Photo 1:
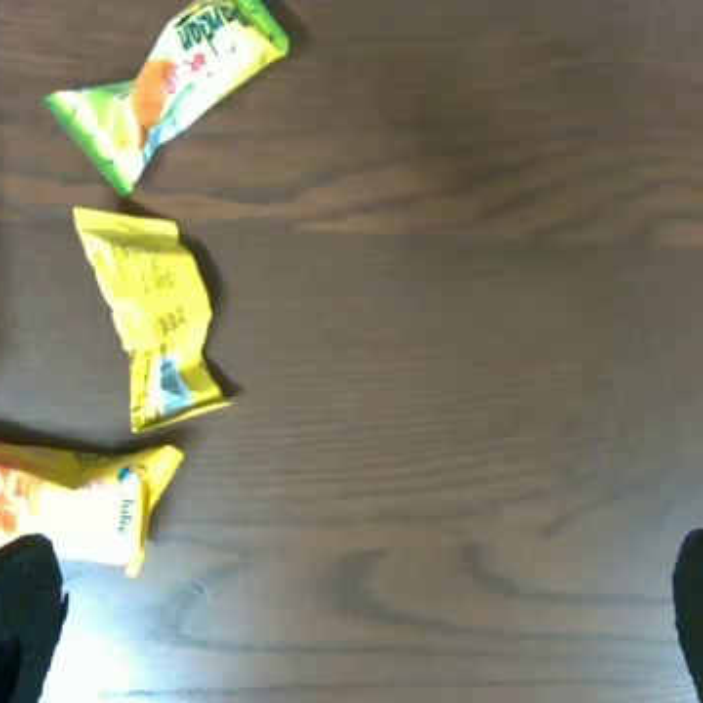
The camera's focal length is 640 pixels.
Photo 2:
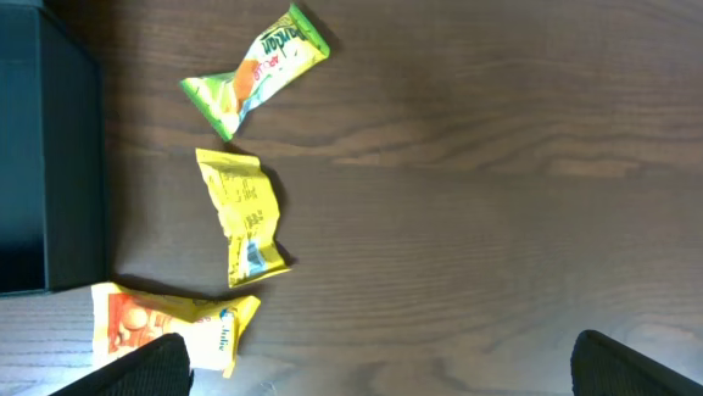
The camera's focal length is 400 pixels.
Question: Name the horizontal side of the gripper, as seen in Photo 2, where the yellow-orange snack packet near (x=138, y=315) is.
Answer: left

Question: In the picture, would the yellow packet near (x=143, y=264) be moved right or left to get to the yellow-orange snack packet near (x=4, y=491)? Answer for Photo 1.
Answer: left

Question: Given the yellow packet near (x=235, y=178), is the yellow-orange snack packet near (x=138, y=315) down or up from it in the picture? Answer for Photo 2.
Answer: down

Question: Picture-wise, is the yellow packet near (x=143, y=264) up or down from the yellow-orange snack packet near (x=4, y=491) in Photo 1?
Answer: up

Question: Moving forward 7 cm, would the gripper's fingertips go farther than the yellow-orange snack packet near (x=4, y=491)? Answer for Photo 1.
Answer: no

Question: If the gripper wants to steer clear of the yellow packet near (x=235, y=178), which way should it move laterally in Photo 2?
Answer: right

